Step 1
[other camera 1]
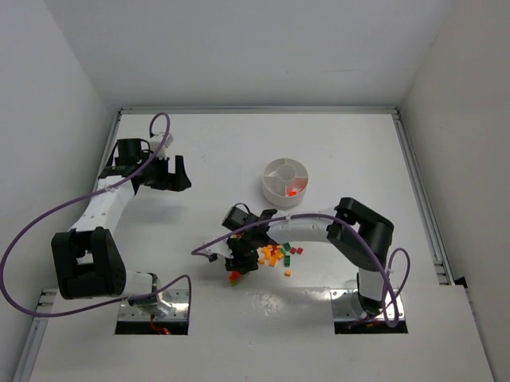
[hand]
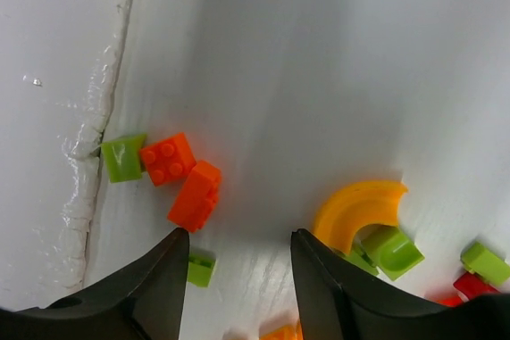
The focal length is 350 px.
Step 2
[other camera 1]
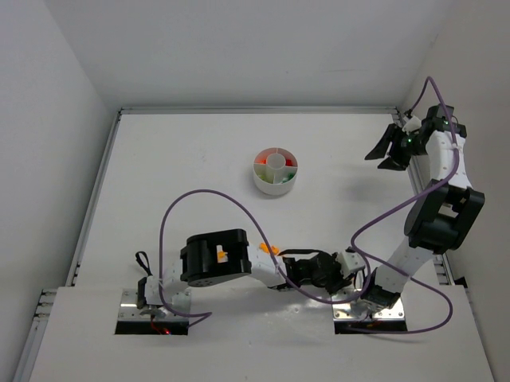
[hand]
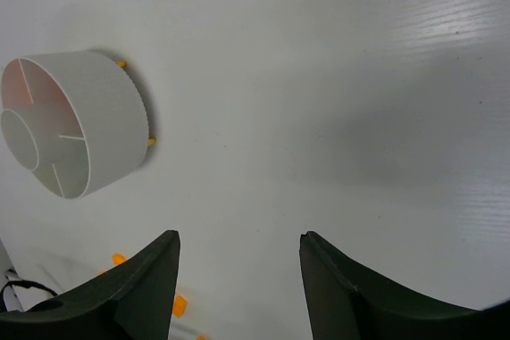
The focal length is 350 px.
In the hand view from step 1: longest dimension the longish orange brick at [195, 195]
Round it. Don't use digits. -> Three centimetres
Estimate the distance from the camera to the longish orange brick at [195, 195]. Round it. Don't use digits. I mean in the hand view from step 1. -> Fourteen centimetres
